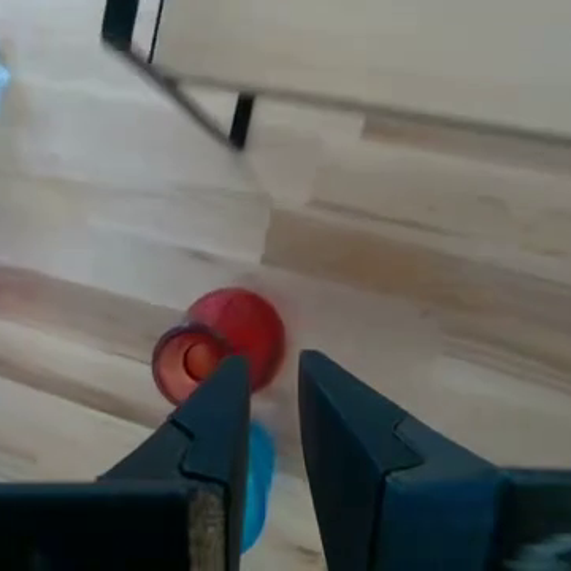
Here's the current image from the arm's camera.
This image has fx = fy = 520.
Given the gripper's current pointing direction, how far ahead of the fingertips is the red vase?

175 mm.

Is the arm lined up on the red vase, give or take 30 mm? Reply YES or NO.

NO.

